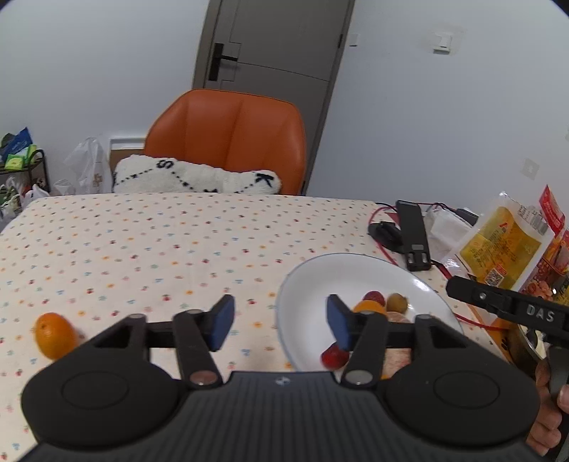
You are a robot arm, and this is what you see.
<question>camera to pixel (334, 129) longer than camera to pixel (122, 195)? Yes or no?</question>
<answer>Yes</answer>
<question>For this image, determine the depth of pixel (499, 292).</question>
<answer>13.0 centimeters</answer>
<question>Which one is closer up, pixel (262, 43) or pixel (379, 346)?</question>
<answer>Pixel (379, 346)</answer>
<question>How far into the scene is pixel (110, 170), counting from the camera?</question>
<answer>130.6 centimeters</answer>
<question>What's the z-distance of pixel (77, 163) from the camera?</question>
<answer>106.8 centimeters</answer>
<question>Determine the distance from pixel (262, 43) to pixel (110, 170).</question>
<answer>117.3 centimeters</answer>
